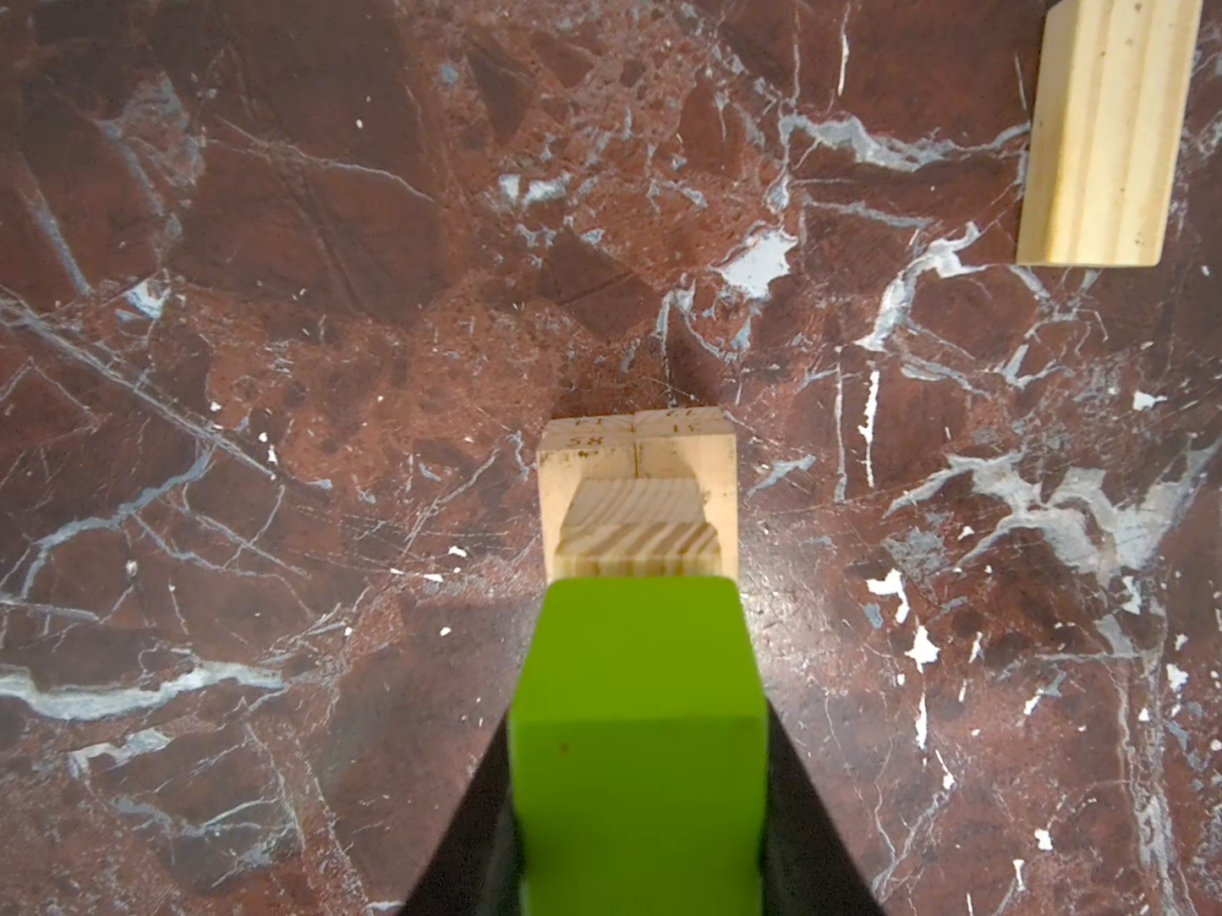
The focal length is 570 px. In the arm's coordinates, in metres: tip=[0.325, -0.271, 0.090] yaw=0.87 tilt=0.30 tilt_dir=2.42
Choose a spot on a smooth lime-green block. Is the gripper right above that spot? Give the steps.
Smooth lime-green block: pixel (636, 713)
Where the gripper would land: (653, 736)
Gap right in the picture ~ -0.002 m
Gap up in the picture ~ 0.024 m
Picture right, in the arm's axes = (cos(yaw), sin(yaw)) = (cos(0.87), sin(0.87)) = (0.645, 0.764)
Picture up, in the arm's axes = (-sin(yaw), cos(yaw)) = (-0.764, 0.645)
Move = gap right * picture right + gap up * picture up = -0.002 * (0.645, 0.764) + 0.024 * (-0.764, 0.645) = (-0.020, 0.014) m
Target = tip + move = (0.325, -0.271) + (-0.020, 0.014) = (0.305, -0.257) m
Distance to move = sqrt((-0.020)**2 + 0.014**2) = 0.024 m
Lined up (within 0.02 m)? 0.024 >= 0.02, so no
